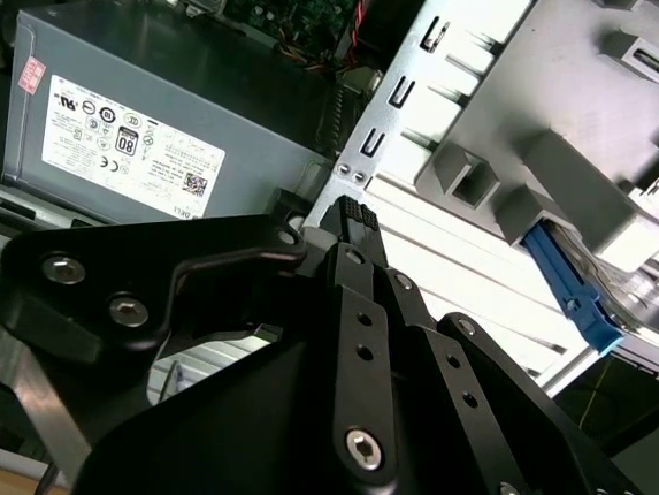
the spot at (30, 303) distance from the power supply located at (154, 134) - 0.150 m.
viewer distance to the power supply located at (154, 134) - 0.200 m.
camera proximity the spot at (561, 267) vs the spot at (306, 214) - The spot at (306, 214).
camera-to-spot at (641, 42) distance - 0.287 m.
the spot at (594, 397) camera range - 1.651 m.
